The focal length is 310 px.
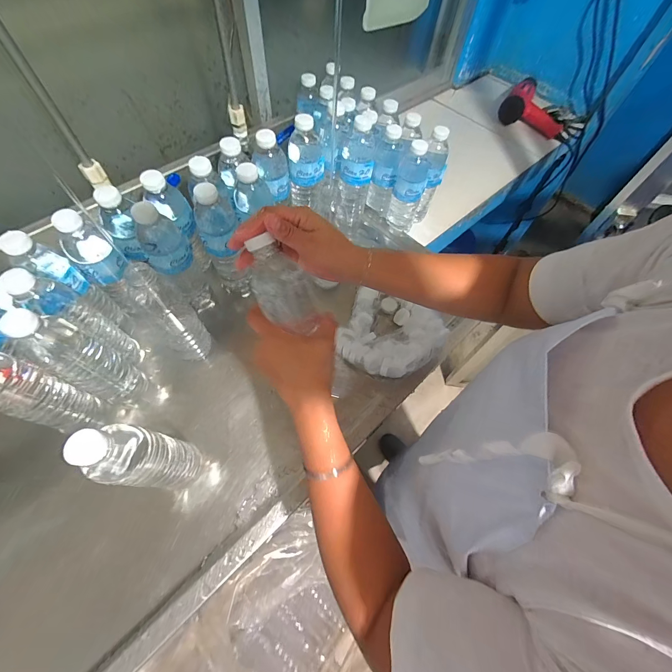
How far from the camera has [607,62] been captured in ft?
3.02

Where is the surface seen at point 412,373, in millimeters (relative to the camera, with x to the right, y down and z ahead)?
(131, 64, 536)

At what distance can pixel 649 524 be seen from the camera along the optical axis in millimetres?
152

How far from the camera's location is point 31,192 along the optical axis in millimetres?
547

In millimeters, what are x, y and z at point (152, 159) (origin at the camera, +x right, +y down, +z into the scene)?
(-376, -360, 639)

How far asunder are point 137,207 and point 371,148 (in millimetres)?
431

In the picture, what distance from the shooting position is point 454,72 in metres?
1.05

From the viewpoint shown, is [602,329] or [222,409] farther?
[222,409]

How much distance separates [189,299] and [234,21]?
19.91 inches

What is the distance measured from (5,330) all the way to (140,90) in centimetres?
50.1

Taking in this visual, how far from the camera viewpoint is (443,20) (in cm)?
88.6

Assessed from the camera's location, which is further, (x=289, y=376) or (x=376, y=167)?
(x=376, y=167)

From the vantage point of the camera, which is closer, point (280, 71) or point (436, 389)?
point (280, 71)

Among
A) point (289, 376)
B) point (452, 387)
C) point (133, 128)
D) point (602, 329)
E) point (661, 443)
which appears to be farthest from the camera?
point (452, 387)

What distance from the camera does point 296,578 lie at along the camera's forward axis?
2.132 feet

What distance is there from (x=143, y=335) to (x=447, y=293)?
0.51 metres

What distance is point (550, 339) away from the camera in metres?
0.29

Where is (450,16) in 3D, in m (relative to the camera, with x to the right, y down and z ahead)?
(0.324, -0.903, 0.884)

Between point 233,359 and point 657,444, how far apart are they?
1.673 ft

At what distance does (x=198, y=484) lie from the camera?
45.6 centimetres

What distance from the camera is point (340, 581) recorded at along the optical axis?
0.920 feet

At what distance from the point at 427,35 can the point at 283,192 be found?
792 mm

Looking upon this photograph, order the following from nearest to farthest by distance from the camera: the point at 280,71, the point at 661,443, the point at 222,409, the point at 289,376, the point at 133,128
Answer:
the point at 661,443 < the point at 289,376 < the point at 222,409 < the point at 133,128 < the point at 280,71
